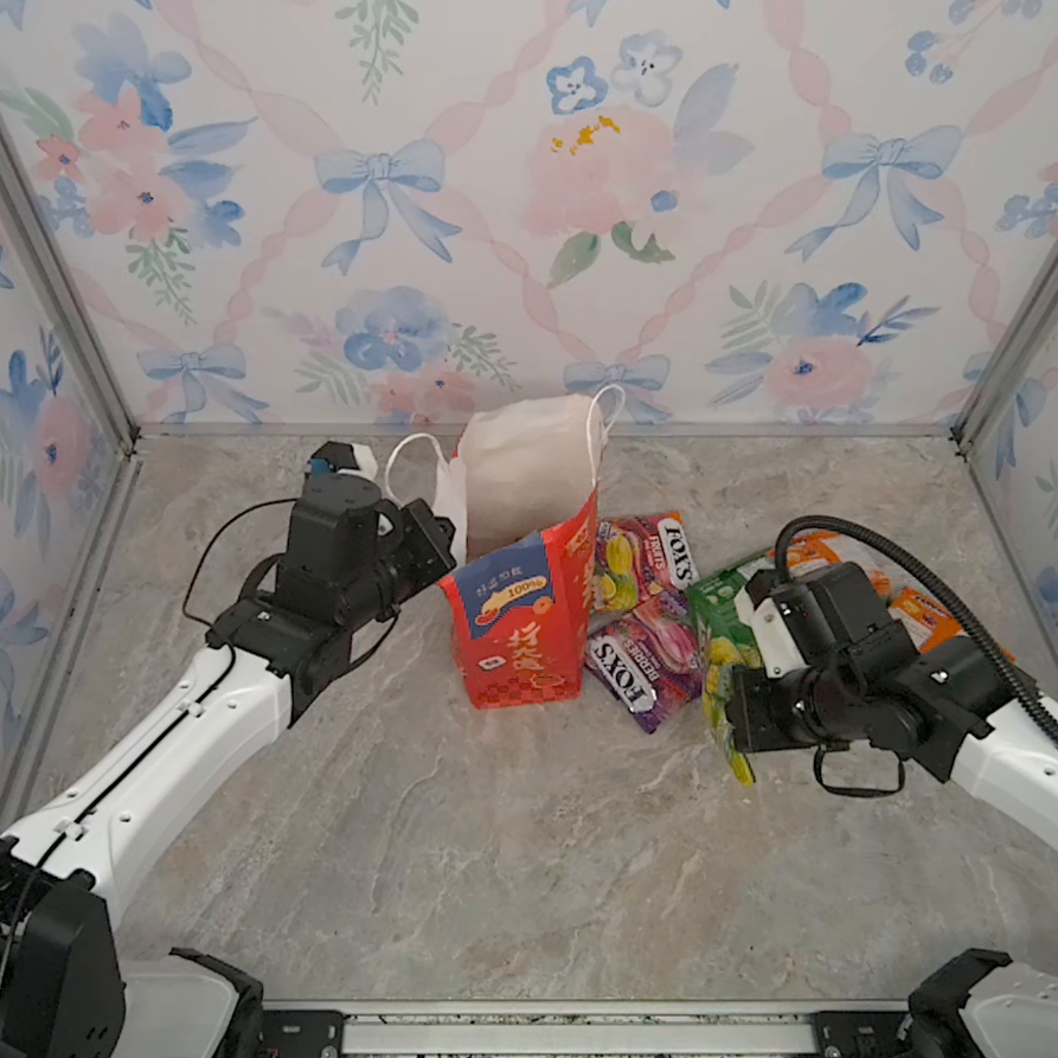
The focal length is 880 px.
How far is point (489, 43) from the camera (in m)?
0.89
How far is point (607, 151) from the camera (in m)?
0.96
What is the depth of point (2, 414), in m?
0.98
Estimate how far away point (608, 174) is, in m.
0.99
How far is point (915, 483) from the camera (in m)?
1.19
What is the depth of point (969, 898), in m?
0.85
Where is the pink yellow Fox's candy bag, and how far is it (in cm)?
(641, 560), 106.3 cm
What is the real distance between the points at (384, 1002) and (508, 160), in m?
0.85
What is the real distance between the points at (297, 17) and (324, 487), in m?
0.52
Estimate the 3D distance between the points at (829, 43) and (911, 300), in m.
0.36
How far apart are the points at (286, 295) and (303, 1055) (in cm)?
82.2
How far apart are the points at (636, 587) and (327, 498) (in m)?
0.52
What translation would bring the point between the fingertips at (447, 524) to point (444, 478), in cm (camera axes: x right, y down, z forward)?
-0.3, -4.4, 1.6
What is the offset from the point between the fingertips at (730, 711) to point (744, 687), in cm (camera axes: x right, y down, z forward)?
-1.5, -4.1, -10.1
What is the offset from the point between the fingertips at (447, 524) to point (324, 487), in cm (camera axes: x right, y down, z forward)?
-7.9, -2.7, -18.9
